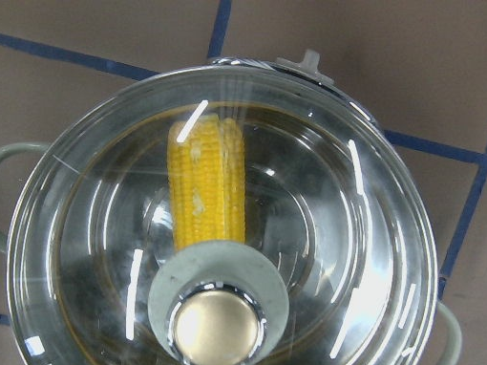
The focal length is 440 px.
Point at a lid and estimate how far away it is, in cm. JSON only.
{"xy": [278, 334], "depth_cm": 22.2}
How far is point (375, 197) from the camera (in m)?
0.26
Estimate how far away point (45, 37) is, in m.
0.35
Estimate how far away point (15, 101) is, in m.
0.36
